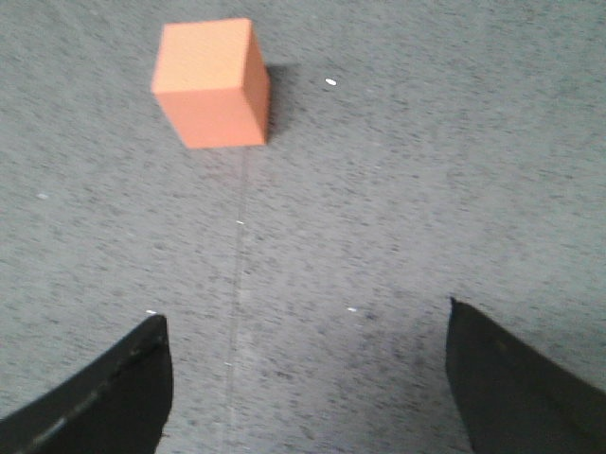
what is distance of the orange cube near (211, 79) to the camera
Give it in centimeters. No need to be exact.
30 centimeters
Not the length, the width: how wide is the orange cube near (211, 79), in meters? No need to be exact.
0.08 meters
